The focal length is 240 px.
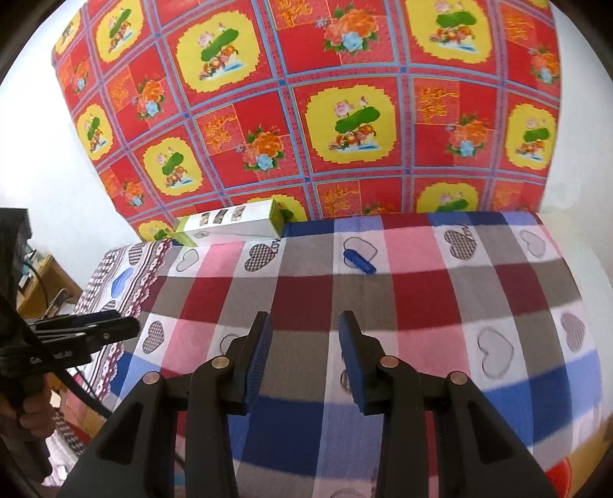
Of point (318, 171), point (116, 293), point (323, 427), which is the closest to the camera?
point (323, 427)

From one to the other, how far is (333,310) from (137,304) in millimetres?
345

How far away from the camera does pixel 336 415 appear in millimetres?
180

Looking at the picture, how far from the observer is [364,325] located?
0.780 ft

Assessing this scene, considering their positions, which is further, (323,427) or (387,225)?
(387,225)

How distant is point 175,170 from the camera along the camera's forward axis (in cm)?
32.8

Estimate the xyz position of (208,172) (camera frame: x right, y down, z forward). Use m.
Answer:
(-0.156, -0.133, 0.333)

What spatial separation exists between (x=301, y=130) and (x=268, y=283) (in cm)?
20.6

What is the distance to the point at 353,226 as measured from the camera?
346mm

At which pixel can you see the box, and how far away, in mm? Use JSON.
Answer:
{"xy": [230, 226], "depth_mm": 347}

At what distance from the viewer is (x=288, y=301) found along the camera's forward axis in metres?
0.28

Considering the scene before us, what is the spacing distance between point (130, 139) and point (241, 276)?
0.31 meters

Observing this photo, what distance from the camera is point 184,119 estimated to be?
264 mm

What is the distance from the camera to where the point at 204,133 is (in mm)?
282

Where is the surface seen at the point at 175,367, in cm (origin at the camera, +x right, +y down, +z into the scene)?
(-17.0, 14.1, 24.5)

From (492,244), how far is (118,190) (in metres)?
0.67

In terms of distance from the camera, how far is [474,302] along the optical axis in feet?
0.70

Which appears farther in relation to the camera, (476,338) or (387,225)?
(387,225)
